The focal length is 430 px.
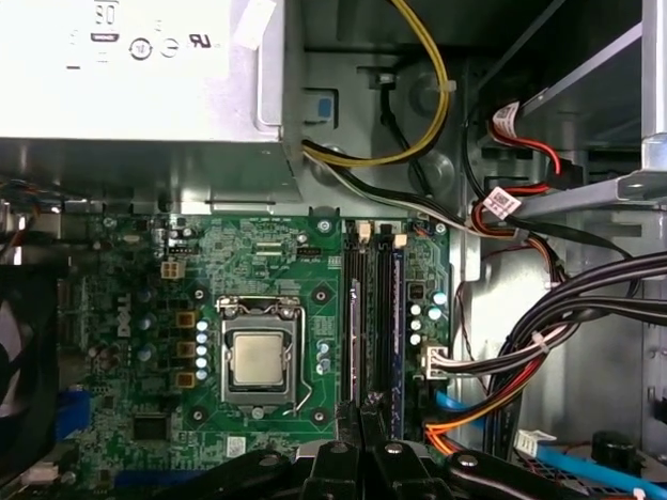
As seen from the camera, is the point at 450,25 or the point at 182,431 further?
the point at 182,431

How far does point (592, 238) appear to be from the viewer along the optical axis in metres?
0.201

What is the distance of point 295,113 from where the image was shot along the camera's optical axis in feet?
0.586

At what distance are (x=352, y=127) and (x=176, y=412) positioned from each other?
0.212 meters

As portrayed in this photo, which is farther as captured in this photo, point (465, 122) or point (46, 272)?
point (465, 122)

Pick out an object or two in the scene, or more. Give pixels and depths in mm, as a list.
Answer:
- grey power supply (130, 97): 121 mm
- green motherboard (130, 301): 261 mm

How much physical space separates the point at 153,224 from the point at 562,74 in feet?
0.761

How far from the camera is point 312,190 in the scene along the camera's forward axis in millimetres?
276

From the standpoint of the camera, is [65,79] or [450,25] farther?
[450,25]

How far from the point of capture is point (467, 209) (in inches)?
10.72

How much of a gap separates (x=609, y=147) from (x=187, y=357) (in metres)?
0.294

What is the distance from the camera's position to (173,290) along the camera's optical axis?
0.858 ft

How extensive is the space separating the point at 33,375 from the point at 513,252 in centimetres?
28.6

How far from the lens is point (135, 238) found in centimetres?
26.0

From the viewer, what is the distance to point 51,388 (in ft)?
0.681

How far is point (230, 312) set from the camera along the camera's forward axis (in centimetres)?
26.0

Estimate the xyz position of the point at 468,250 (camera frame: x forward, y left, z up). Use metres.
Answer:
(0.272, -0.087, 0.000)

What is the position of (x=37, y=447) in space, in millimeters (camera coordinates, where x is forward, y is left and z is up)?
(196, 139, -93)
